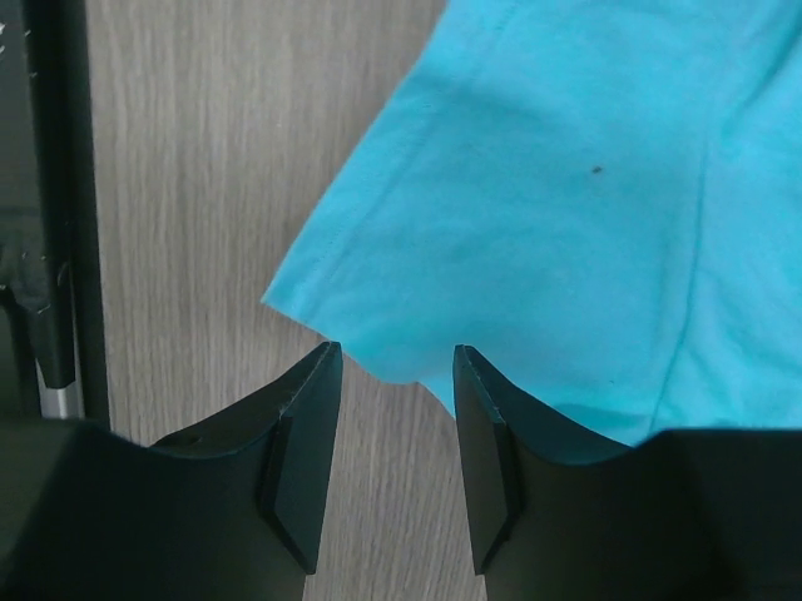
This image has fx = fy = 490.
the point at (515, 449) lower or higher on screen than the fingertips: lower
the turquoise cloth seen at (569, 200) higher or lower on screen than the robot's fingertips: higher
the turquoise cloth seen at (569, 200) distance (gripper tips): 9.4 centimetres
